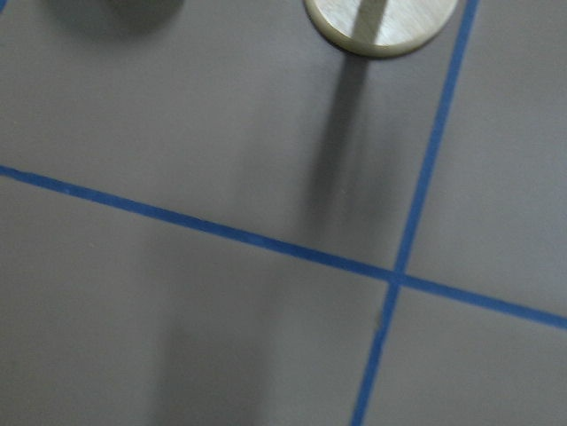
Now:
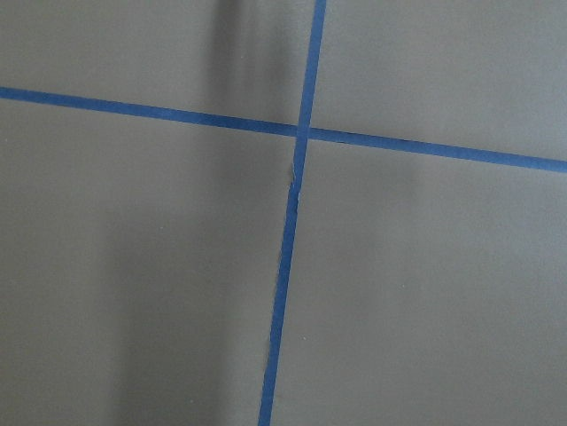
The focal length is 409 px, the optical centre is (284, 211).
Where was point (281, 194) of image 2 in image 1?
[364, 340]
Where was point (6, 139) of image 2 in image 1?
[93, 244]
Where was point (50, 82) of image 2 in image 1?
[144, 192]
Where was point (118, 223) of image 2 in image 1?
[194, 346]
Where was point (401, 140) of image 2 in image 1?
[500, 301]
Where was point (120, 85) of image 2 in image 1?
[214, 204]
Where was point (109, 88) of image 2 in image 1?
[202, 205]
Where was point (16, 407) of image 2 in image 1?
out of view
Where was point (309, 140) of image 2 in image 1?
[402, 287]
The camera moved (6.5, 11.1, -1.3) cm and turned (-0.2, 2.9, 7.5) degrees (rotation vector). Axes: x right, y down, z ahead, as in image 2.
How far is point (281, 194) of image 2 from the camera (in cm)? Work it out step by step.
Match in image 1: (364, 340)
Lens distortion: small
Corrected for the turn = (364, 340) rotated by (0.2, -2.9, -7.5) degrees = (359, 327)
Disparity in y = 327 - 194 = 133 px
Pixels from centre = 327 - 211 = 116 px
Depth = (focal length * move down - pixels from centre * move ahead) / disparity = (409 * 11.1 - 116 * (-1.3)) / 133 = (4539.9 - (-150.8)) / 133 = 4690.7 / 133 = 35.3 cm
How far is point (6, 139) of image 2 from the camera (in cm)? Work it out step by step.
Match in image 1: (93, 244)
Lens distortion: small
Corrected for the turn = (93, 244) rotated by (0.2, -2.9, -7.5) degrees = (73, 270)
Disparity in y = 270 - 139 = 131 px
Pixels from centre = 270 - 211 = 59 px
Depth = (focal length * move down - pixels from centre * move ahead) / disparity = (409 * 11.1 - 59 * (-1.3)) / 131 = (4539.9 - (-76.7)) / 131 = 4616.6 / 131 = 35.2 cm
